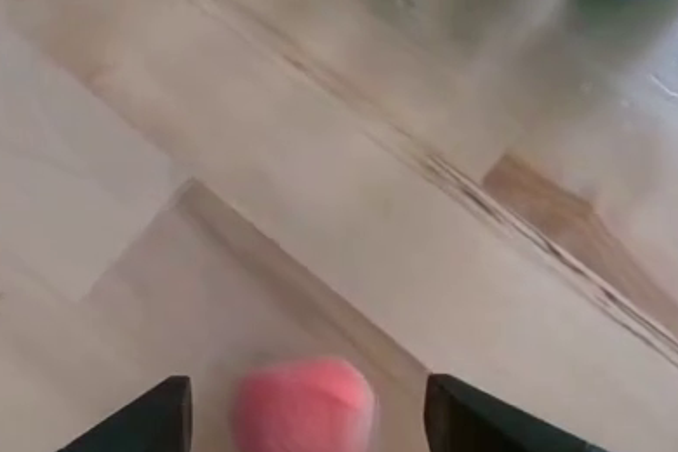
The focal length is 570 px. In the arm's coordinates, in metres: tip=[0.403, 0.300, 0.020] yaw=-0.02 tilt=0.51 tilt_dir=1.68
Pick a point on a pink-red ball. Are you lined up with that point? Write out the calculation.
Pink-red ball: pixel (303, 425)
Where the gripper would land: (317, 398)
Gap right in the image: about -0.003 m
Gap up in the image: about -0.004 m
Image right, in the arm's axes = (cos(yaw), sin(yaw)) = (cos(-0.02), sin(-0.02)) = (1.000, -0.020)
Image up, in the arm's axes = (-sin(yaw), cos(yaw)) = (0.020, 1.000)
Move = gap right * image right + gap up * image up = -0.003 * (1.000, -0.020) + (-0.004) * (0.020, 1.000) = (-0.003, -0.004) m
Target = tip + move = (0.403, 0.300) + (-0.003, -0.004) = (0.400, 0.296) m
Distance to move = sqrt((-0.003)^2 + (-0.004)^2) = 0.005 m
Lined up (within 0.02 m)? 0.005 < 0.02, so yes
